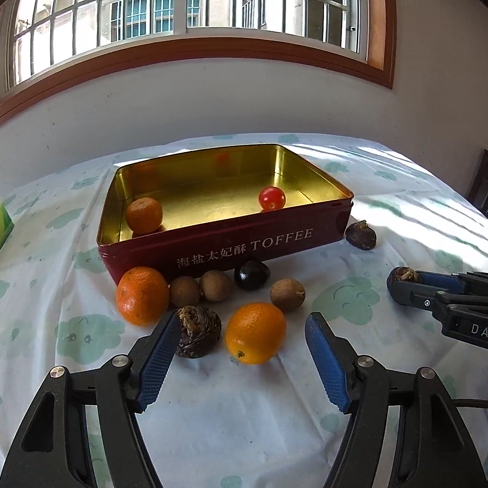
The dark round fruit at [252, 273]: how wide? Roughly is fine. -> Close to 0.03 m.
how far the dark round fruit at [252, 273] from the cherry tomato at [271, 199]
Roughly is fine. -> Around 0.11 m, point to point.
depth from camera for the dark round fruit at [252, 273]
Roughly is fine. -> Somewhere near 0.17 m.
